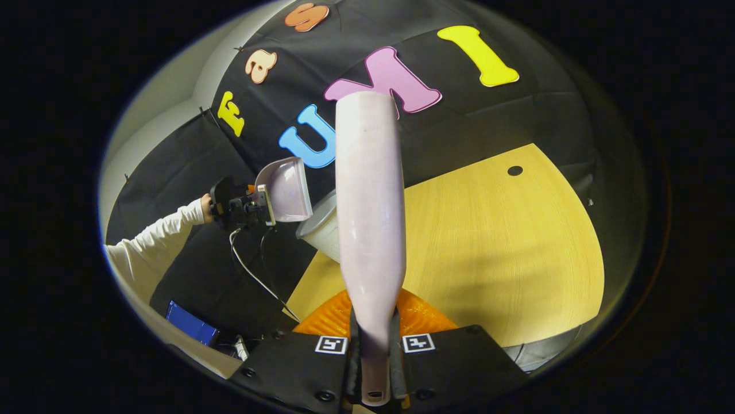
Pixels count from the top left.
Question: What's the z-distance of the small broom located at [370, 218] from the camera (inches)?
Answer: 3.6

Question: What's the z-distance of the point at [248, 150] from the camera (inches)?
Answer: 53.6

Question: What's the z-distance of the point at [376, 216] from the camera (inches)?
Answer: 3.6

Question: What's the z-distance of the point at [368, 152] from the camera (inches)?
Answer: 3.6

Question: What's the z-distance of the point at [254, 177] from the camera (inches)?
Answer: 59.5

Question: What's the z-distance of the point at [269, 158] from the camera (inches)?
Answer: 53.6

